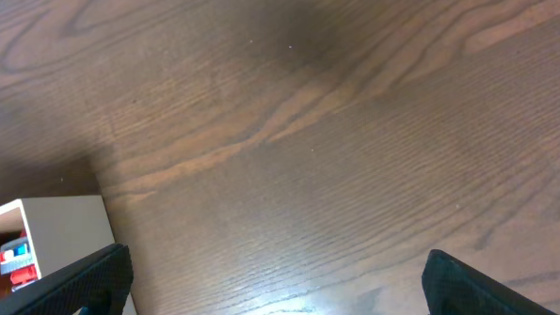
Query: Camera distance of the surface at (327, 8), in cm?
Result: 34.4 cm
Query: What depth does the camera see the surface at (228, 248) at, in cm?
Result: 33.0 cm
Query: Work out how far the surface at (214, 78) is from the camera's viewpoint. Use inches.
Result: 13.9 in
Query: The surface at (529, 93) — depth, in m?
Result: 0.305 m
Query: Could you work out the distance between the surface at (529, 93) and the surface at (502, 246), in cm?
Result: 15.3 cm
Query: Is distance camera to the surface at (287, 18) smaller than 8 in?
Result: no
